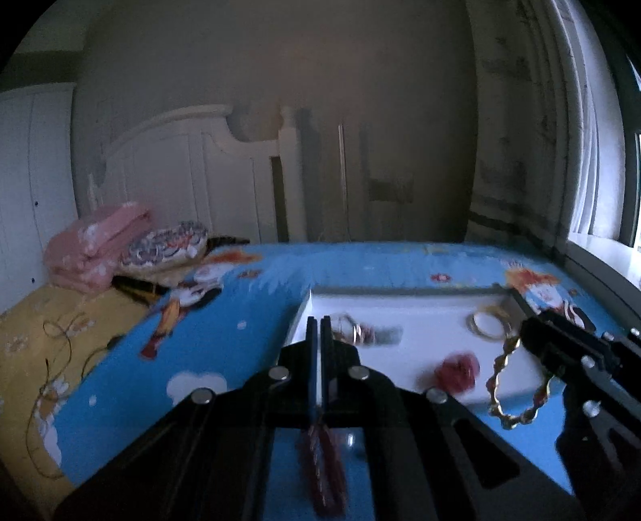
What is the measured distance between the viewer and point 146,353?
247 millimetres

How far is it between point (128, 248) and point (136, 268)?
15.2cm

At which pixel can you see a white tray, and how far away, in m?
(421, 309), 0.302 m

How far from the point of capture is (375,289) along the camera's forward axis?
1.023 ft

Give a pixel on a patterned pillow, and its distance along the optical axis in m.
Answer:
[167,244], 0.709 m

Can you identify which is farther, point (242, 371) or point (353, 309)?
point (353, 309)

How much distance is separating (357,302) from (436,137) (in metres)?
0.85

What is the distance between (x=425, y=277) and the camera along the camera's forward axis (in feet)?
1.28

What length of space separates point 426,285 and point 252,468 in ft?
1.23

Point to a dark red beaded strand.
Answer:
(326, 466)

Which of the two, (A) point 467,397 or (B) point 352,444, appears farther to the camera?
(A) point 467,397

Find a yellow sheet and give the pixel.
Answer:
(46, 341)

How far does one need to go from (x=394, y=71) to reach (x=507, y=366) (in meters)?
1.03

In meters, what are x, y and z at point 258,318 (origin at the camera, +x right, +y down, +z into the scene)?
(-0.083, 0.077, 0.321)

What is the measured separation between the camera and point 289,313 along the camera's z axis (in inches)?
12.94

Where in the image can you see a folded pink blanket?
[94,248]

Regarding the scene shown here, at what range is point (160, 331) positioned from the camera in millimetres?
291

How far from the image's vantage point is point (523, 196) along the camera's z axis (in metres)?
0.55

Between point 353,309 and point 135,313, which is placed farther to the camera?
point 135,313

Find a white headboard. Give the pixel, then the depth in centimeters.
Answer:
(191, 160), 96.5 centimeters

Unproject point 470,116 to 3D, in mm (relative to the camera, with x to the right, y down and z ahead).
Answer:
(609, -585, 746)

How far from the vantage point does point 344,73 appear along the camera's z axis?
0.78m

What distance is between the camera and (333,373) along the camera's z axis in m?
0.08
